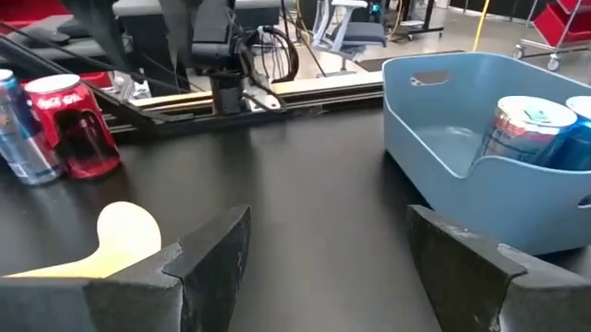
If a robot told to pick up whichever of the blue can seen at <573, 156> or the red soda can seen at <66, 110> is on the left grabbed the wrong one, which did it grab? the blue can
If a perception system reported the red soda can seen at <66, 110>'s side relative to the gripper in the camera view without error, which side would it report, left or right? left
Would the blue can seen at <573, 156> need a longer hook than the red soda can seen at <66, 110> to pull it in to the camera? no
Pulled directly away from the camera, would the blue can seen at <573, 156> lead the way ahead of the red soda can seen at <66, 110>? no
